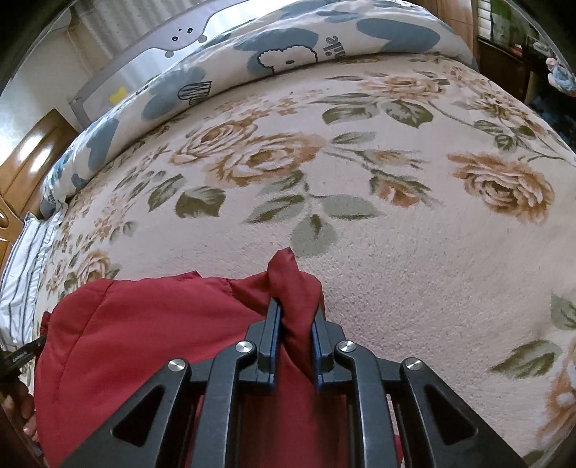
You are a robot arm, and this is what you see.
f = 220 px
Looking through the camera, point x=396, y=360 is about 12.7 cm away.
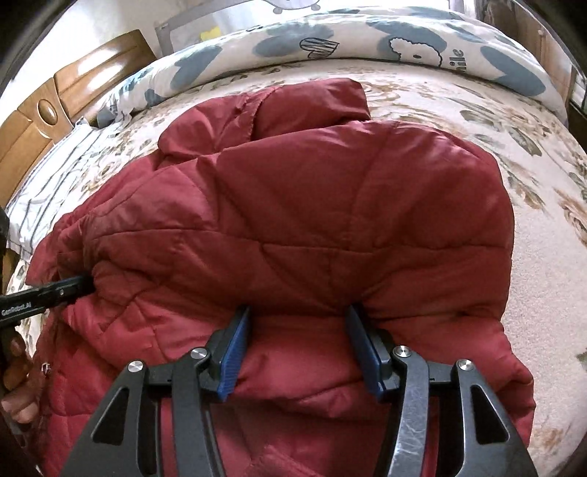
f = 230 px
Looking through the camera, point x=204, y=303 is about 11.3 cm away.
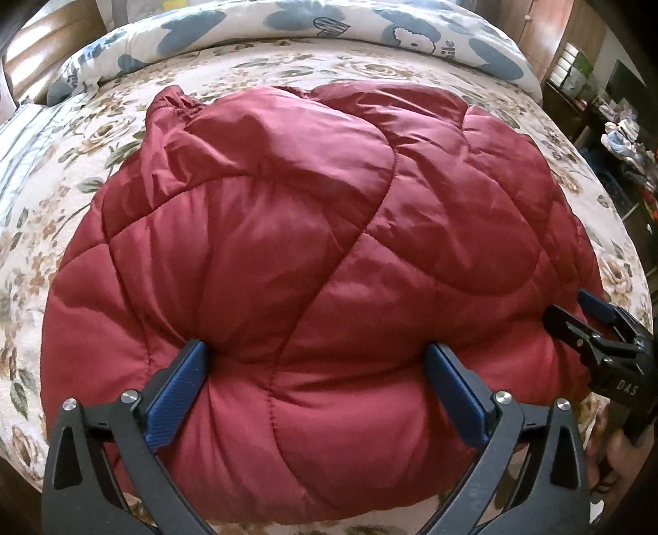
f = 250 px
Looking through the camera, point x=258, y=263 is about 10.3 cm away.
